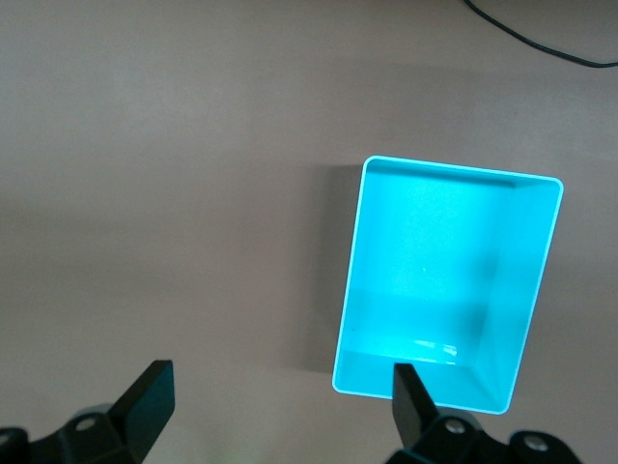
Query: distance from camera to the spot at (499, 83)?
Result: roughly 499 millimeters
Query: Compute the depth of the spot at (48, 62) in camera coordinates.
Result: roughly 530 millimeters
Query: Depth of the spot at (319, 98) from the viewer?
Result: roughly 516 millimeters
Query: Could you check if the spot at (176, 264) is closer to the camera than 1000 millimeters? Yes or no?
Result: yes
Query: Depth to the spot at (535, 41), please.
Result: roughly 487 millimeters
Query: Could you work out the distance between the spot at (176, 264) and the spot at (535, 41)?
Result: roughly 590 millimeters
